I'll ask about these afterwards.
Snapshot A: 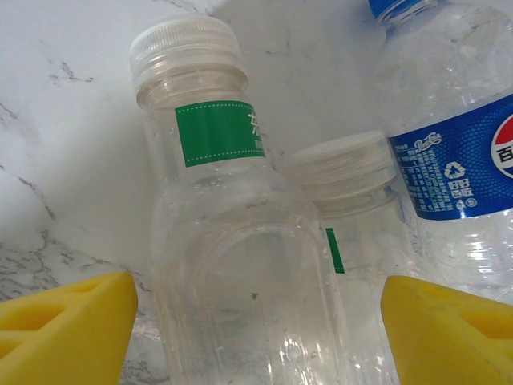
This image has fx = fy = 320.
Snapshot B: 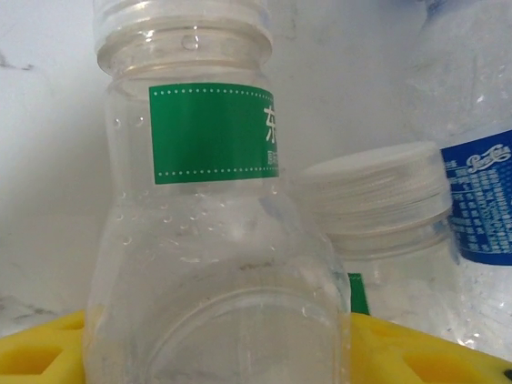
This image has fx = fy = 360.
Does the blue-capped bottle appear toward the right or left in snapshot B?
right
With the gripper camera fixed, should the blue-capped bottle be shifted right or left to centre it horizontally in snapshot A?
left
